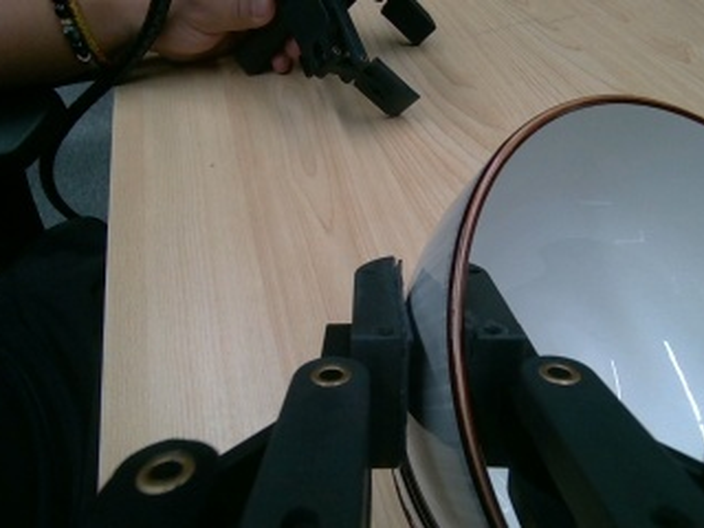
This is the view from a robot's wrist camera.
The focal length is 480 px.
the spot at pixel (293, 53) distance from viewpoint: 36.4 centimeters.
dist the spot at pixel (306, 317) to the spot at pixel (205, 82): 23.7 centimeters.
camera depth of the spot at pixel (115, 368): 23.4 centimeters.
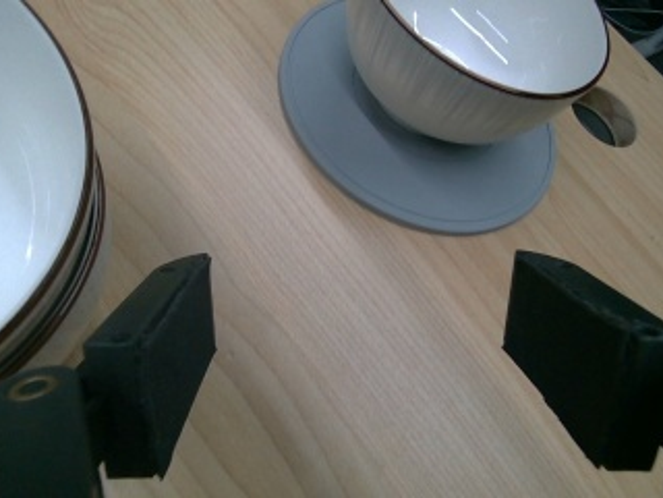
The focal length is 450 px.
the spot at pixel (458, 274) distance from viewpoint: 21.1 centimeters.
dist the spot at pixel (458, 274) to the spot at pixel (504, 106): 7.7 centimeters.
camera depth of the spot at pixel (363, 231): 20.6 centimeters.
